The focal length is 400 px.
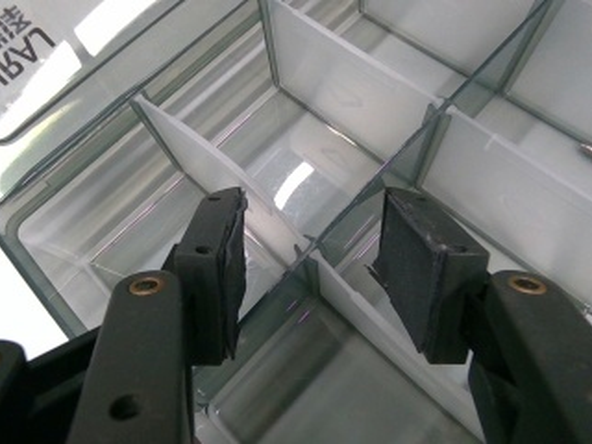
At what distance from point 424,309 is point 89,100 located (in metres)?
0.15

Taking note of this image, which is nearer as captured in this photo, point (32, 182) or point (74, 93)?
point (32, 182)

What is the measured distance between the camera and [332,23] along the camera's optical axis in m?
0.16

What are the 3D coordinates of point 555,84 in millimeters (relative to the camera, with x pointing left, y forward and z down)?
(-81, 126, -43)

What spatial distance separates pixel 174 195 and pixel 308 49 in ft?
0.22

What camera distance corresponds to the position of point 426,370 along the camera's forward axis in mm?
98

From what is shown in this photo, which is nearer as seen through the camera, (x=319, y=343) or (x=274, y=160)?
(x=319, y=343)

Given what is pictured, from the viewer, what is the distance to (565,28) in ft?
0.37

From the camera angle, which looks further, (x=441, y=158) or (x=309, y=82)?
(x=309, y=82)

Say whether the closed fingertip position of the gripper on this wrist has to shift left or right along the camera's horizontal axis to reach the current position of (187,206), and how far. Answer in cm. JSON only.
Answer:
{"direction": "left", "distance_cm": 4.5}

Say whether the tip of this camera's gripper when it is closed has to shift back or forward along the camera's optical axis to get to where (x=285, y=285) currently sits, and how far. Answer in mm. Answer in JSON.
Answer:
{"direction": "back", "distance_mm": 25}

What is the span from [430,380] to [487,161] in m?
0.06

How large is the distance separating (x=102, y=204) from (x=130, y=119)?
0.04m

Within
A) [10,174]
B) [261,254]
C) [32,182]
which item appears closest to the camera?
[32,182]

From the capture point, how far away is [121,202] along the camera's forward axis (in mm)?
141

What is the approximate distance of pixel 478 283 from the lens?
7.2cm

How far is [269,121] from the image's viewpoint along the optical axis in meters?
0.15

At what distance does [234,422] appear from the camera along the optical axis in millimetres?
113

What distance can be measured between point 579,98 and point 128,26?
175 mm

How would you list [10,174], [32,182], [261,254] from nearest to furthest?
[32,182] → [261,254] → [10,174]

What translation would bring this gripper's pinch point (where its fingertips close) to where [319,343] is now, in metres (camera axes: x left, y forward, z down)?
(0.000, 0.007, 0.034)

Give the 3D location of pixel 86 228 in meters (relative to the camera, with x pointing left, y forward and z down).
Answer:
(0.074, 0.139, 0.002)

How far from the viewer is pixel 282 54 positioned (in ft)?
0.44

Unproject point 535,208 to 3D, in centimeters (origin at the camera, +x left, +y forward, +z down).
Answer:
(-5.9, 9.9, -0.3)

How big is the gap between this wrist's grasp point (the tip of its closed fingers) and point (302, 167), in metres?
0.04

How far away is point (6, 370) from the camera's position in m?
0.05
